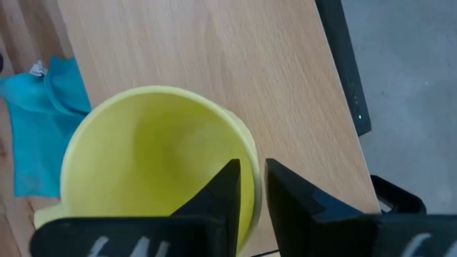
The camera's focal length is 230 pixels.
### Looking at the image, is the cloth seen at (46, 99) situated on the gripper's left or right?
left

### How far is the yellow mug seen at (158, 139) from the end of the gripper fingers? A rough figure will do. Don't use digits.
seven centimetres

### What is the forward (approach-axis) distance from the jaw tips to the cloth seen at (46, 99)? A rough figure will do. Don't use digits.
nineteen centimetres

